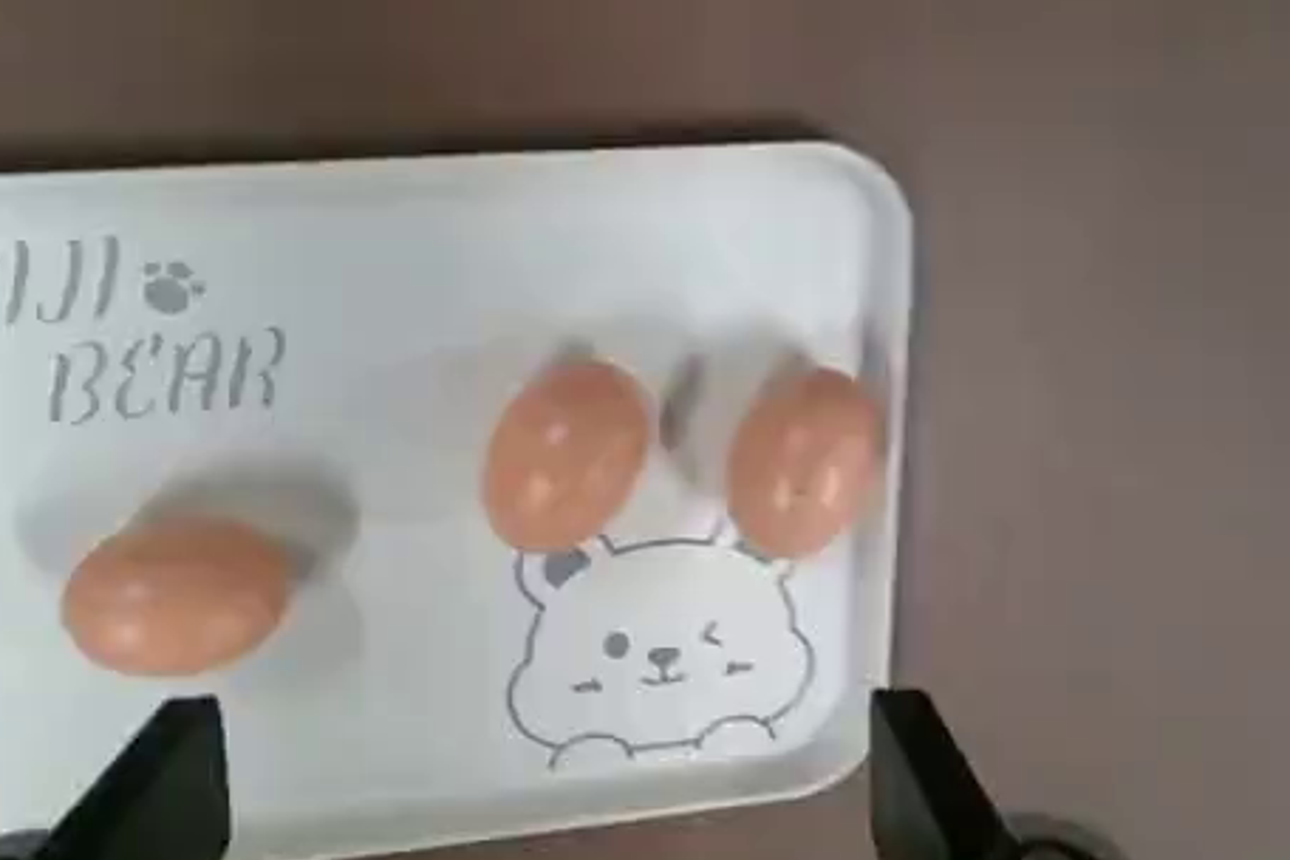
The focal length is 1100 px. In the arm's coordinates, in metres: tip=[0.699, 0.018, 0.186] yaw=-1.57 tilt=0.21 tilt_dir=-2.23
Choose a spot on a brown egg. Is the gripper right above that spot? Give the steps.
Brown egg: at (176, 592)
Where the gripper would land: (491, 358)
Offset right in the image ≈ -0.089 m
Offset up in the image ≈ -0.054 m
Image right, in the arm's axes = (cos(yaw), sin(yaw)) = (cos(-1.57), sin(-1.57)) = (0.001, -1.000)
Image up, in the arm's axes = (-sin(yaw), cos(yaw)) = (1.000, 0.001)
Move = offset right × image right + offset up × image up = -0.089 × (0.001, -1.000) + (-0.054) × (1.000, 0.001) = (-0.054, 0.089) m
New position = tip + move = (0.699, 0.018) + (-0.054, 0.089) = (0.645, 0.107) m
Distance to move = √((-0.054)² + 0.089²) = 0.104 m
Lined up (within 0.02 m)? 0.104 ≥ 0.02, so no
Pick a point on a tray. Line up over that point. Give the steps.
Tray: at (309, 338)
Where the gripper would land: (491, 358)
Offset right in the image ≈ -0.051 m
Offset up in the image ≈ 0.009 m
Image right, in the arm's axes = (cos(yaw), sin(yaw)) = (cos(-1.57), sin(-1.57)) = (0.001, -1.000)
Image up, in the arm's axes = (-sin(yaw), cos(yaw)) = (1.000, 0.001)
Move = offset right × image right + offset up × image up = -0.051 × (0.001, -1.000) + 0.009 × (1.000, 0.001) = (0.009, 0.051) m
New position = tip + move = (0.699, 0.018) + (0.009, 0.051) = (0.708, 0.069) m
Distance to move = √(0.009² + 0.051²) = 0.052 m
Lined up before moving (within 0.02 m)? 0.052 ≥ 0.02, so no
